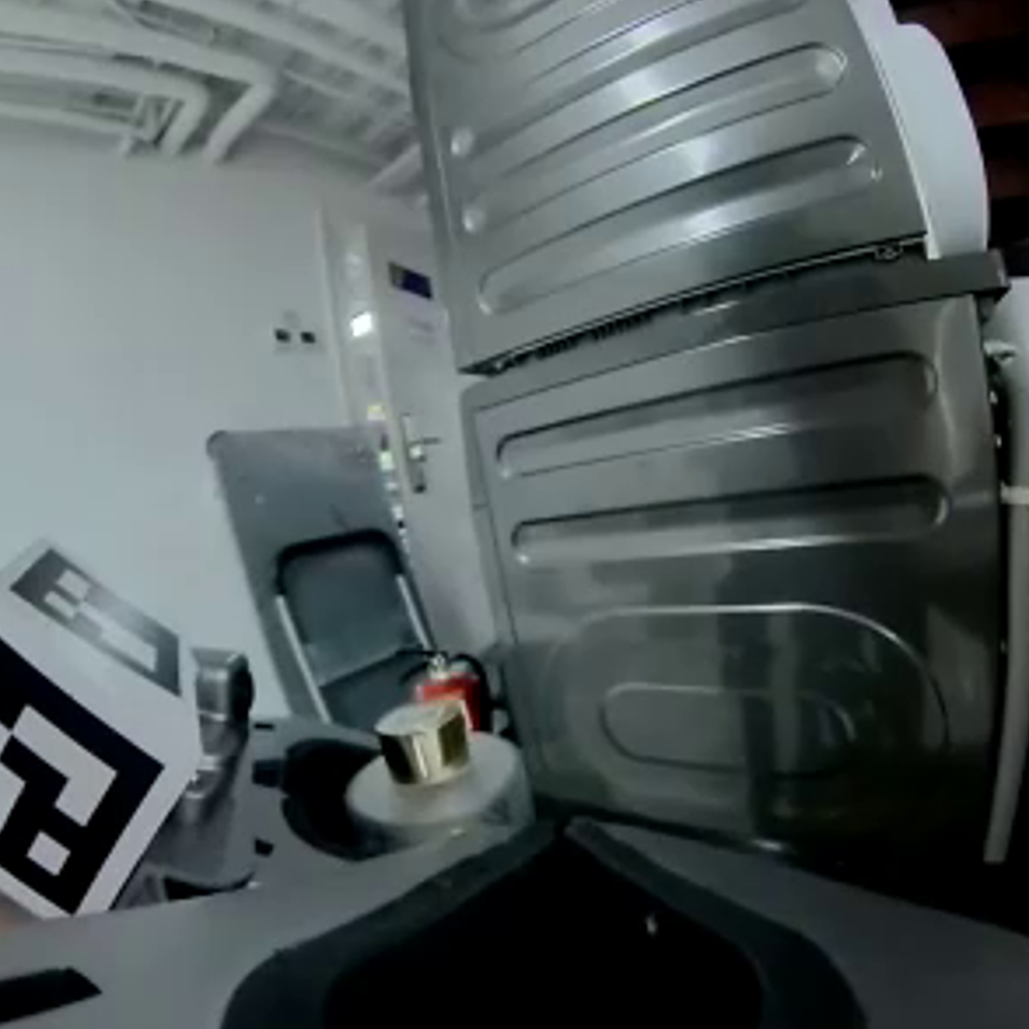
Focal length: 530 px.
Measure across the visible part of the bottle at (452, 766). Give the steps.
Physical size ≈ 5.9 cm
Opposite edges: (351, 787), (516, 753)
Size in pixels = √((516 - 351)² + (787 - 753)²) = 168 px
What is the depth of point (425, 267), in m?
2.243
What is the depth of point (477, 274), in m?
0.512
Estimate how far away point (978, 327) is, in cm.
29.8
